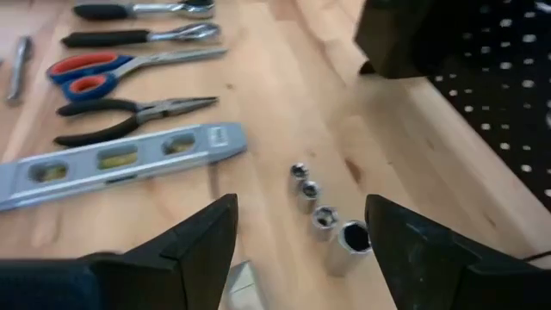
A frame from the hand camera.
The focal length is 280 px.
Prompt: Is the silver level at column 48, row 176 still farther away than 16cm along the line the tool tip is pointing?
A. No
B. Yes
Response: A. No

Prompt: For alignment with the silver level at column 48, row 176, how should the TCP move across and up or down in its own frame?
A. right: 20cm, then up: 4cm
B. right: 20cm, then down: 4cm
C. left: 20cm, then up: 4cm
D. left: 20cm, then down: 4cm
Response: D. left: 20cm, then down: 4cm

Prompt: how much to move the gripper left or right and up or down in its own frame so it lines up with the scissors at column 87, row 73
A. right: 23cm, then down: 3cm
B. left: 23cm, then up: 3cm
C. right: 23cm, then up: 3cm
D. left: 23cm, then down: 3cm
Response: B. left: 23cm, then up: 3cm

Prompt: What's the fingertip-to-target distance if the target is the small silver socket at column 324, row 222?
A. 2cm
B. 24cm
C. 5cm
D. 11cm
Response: D. 11cm

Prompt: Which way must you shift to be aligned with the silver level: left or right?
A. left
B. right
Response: A. left

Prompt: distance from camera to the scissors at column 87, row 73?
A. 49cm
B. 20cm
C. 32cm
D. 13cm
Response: C. 32cm

